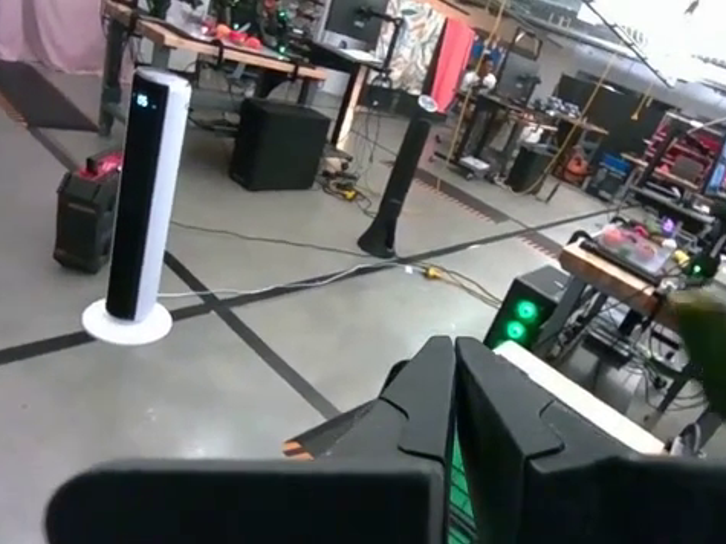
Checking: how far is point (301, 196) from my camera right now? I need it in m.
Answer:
3.78
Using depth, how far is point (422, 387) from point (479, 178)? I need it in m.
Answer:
5.87
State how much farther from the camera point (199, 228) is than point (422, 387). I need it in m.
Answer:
2.77
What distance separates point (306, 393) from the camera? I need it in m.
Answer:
1.93
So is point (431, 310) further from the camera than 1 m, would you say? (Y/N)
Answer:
Y.
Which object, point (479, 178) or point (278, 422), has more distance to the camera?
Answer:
point (479, 178)
